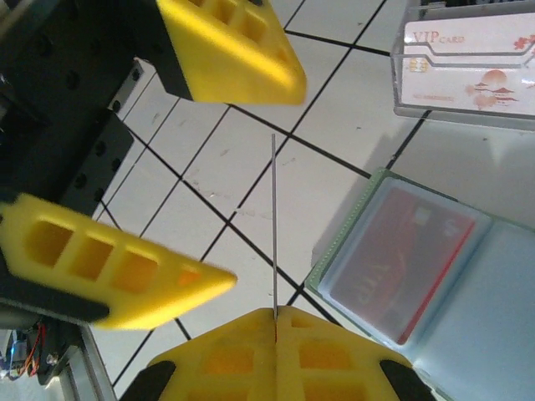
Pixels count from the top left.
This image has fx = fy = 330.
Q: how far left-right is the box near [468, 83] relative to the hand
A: right: 4.9 in
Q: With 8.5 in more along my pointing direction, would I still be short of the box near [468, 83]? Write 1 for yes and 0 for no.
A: 0
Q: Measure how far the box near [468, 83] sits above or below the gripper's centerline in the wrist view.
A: up: 1.9 in
